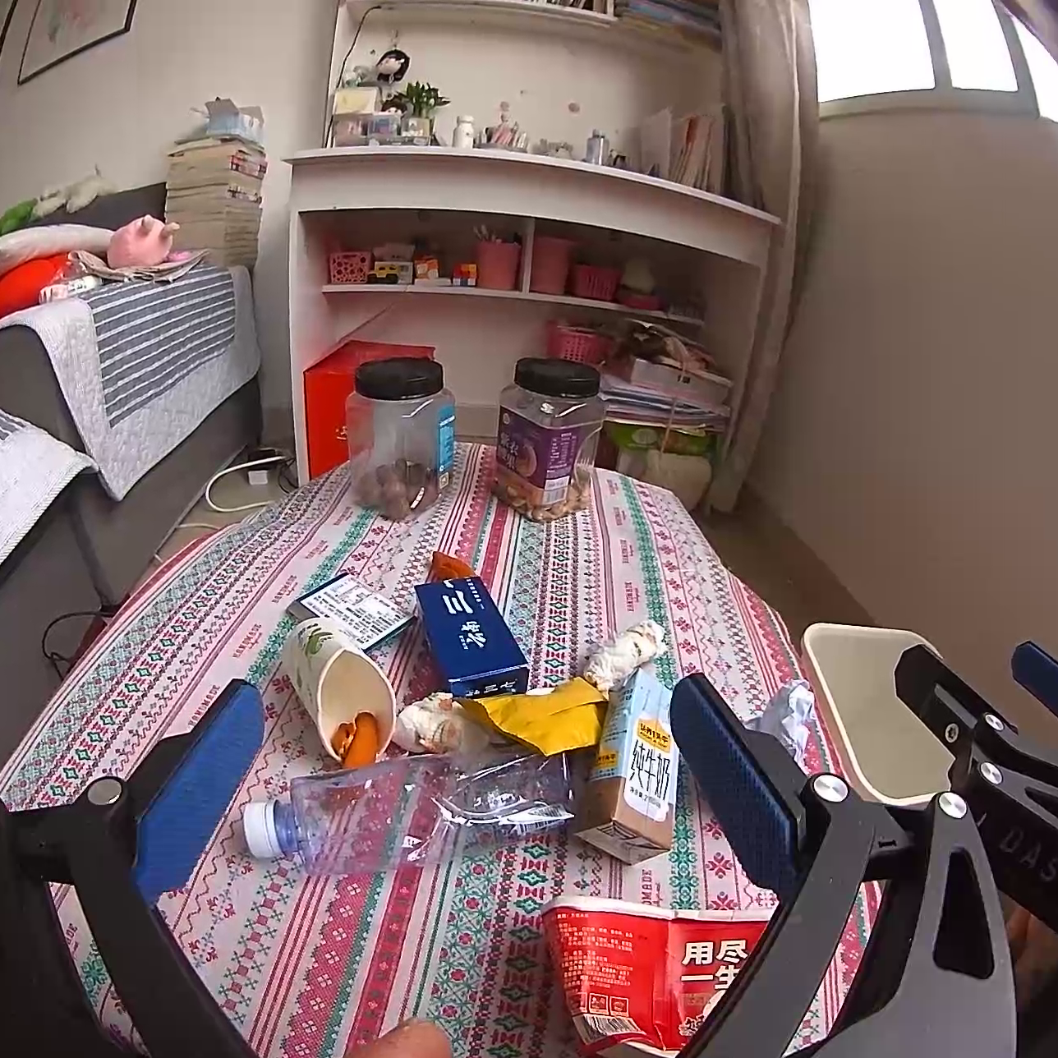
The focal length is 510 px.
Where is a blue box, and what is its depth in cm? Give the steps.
Pixel: (471, 637)
Edges: (429, 649), (509, 628)
Size in the image = √((509 − 429)² + (649 − 628)²) = 83 px
Real size ≈ 5.9 cm
Distance = focal length × real size ÷ size in the image = 510 × 5.9 ÷ 83 = 36.3 cm
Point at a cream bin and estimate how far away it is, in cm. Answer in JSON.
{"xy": [873, 707], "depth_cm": 45.2}
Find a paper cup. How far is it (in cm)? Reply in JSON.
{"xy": [343, 687], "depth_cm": 28.3}
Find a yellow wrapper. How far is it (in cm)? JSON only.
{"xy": [545, 715], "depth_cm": 28.2}
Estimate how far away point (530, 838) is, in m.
0.261
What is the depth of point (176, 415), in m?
0.822
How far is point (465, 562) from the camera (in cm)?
49.8
